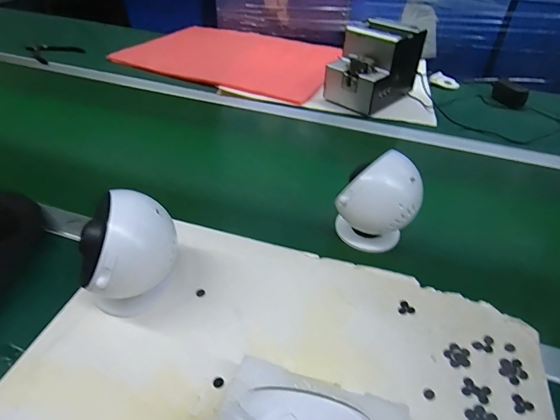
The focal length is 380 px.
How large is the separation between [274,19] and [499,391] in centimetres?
112.4

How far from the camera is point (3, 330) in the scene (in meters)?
0.40

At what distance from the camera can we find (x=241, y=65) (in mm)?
1042

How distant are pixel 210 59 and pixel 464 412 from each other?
3.328 ft

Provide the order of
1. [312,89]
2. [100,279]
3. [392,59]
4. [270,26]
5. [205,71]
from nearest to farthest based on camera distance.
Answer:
[100,279] → [392,59] → [312,89] → [205,71] → [270,26]

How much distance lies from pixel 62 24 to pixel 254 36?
611 mm

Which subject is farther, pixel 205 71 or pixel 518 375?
pixel 205 71

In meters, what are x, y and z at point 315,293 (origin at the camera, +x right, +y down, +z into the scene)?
(0.042, 0.099, 0.452)

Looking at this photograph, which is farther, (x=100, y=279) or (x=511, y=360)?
(x=511, y=360)

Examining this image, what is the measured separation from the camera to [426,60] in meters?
1.08

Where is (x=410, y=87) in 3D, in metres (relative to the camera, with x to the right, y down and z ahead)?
(0.310, -0.289, 0.905)

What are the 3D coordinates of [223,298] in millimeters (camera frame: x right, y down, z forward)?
(-65, 102, 440)

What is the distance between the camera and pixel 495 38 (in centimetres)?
102.0

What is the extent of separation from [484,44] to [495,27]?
1.87 inches

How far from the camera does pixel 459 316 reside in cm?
42.6

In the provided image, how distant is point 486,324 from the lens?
16.47 inches

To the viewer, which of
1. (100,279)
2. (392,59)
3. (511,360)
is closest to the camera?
(100,279)

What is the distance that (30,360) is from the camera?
0.37m

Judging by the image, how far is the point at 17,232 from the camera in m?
0.47

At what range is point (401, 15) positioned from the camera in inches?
41.17

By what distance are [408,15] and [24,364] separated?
1.13 metres

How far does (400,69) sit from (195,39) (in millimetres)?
645

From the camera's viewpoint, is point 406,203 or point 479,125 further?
point 479,125
